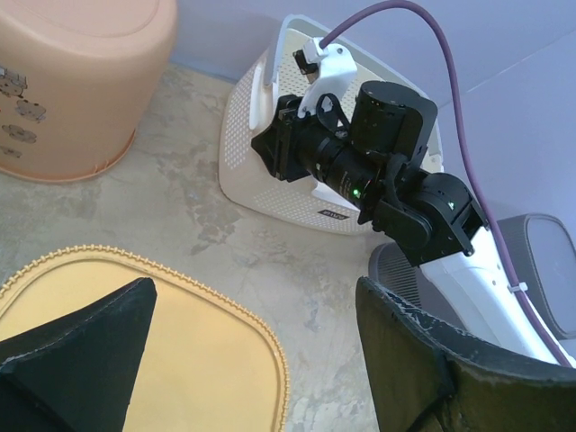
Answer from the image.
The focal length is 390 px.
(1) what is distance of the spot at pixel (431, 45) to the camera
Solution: 0.755 m
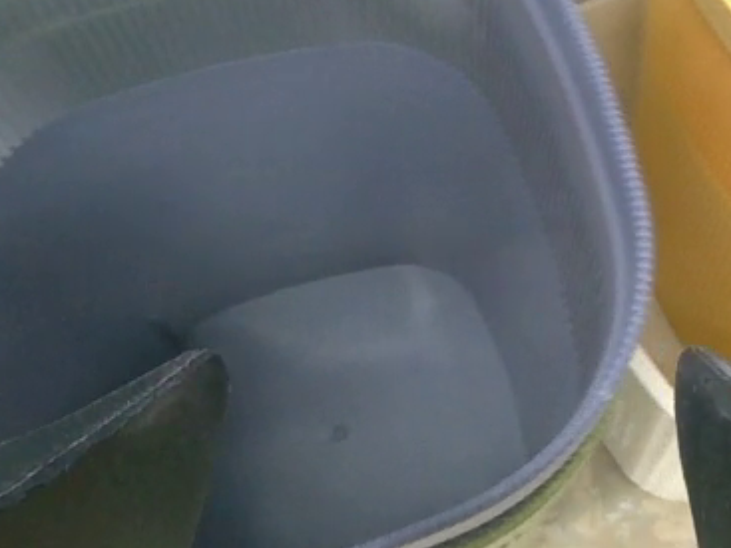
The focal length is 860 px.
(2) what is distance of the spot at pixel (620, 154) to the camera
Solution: 0.218 m
